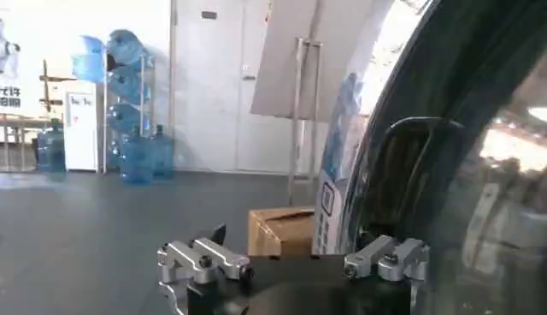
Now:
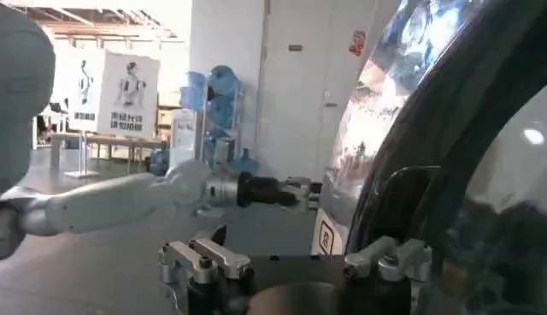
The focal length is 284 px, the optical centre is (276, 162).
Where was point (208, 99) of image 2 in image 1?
[109, 69]
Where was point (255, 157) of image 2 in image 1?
[171, 135]
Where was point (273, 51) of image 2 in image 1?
[184, 17]
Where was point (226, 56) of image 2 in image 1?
[128, 20]
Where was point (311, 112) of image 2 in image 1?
[229, 85]
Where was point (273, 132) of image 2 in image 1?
[189, 107]
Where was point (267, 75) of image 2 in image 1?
[179, 44]
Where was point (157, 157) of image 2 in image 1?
[47, 139]
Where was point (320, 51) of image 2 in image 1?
[236, 20]
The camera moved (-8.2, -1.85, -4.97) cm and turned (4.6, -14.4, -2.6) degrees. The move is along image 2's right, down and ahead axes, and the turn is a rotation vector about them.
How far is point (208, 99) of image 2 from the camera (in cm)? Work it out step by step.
Same point in image 1: (109, 69)
Lens distortion: small
With the camera's turn undone = (109, 69) rotated by (-4.6, 14.4, 2.6) degrees = (200, 97)
Parallax in x = 200 - 208 = -8 px, too small to triangulate
Estimated depth ≈ 292.9 cm
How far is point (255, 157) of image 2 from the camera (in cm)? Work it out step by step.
Same point in image 1: (171, 135)
Lens distortion: small
With the camera's turn undone = (171, 135) rotated by (-4.6, 14.4, 2.6) degrees = (248, 156)
Parallax in x = 248 - 255 = -7 px, too small to triangulate
Estimated depth ≈ 319.5 cm
